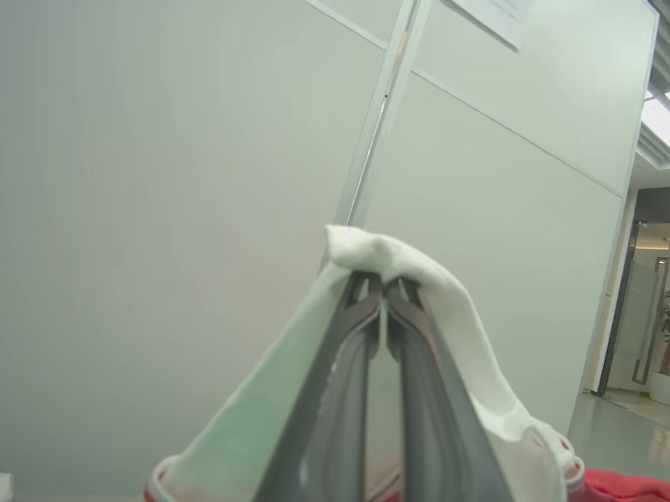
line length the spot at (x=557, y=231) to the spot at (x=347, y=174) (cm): 76.3
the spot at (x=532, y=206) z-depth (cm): 99.8
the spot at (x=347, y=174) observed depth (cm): 78.5
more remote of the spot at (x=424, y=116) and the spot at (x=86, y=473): spot at (x=424, y=116)
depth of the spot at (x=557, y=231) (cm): 104.7
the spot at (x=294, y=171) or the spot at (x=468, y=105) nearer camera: spot at (x=294, y=171)
